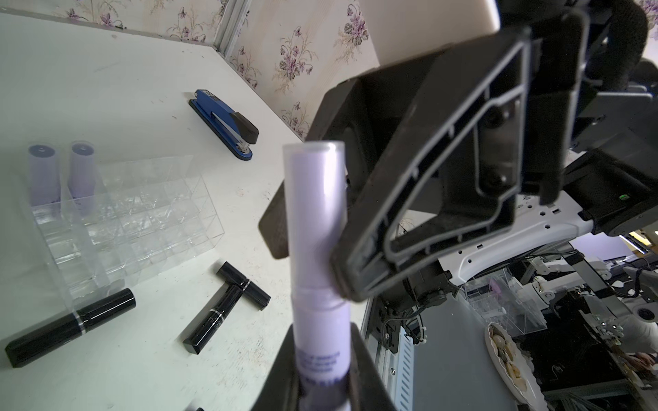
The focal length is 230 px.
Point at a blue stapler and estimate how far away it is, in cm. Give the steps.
Pixel: (234, 129)
Endpoints: (215, 133), (236, 112)
Size in the image = √((236 - 215)² + (133 - 112)²) = 30 px
True size ≈ 6.1 cm
Depth = focal length × true size / size in the image = 230 × 6.1 / 30 = 46.8 cm
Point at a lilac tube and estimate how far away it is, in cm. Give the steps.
Pixel: (314, 161)
Endpoints: (313, 142), (322, 386)
Size in the image = √((322 - 313)² + (386 - 142)²) = 244 px
True size ≈ 6.2 cm
Depth = focal length × true size / size in the image = 230 × 6.2 / 244 = 5.8 cm
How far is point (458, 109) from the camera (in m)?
0.064
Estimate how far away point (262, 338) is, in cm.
29.9
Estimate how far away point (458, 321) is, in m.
0.655
